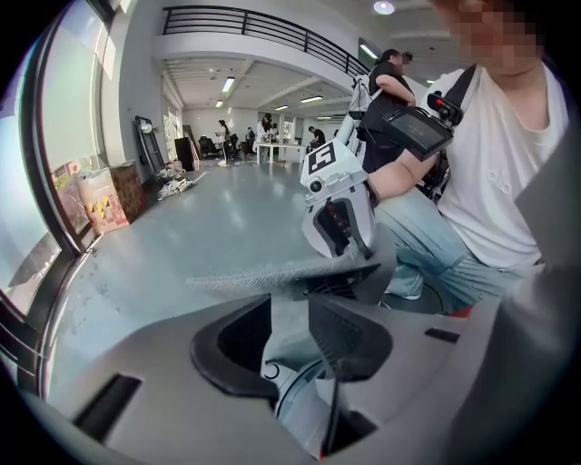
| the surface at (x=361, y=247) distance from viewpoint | 11.3 cm |
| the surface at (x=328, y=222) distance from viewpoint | 17.4 cm |
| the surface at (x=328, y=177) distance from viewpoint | 17.9 cm |
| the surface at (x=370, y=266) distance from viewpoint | 11.0 cm |
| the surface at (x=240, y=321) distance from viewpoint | 7.3 cm |
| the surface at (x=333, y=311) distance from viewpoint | 8.0 cm |
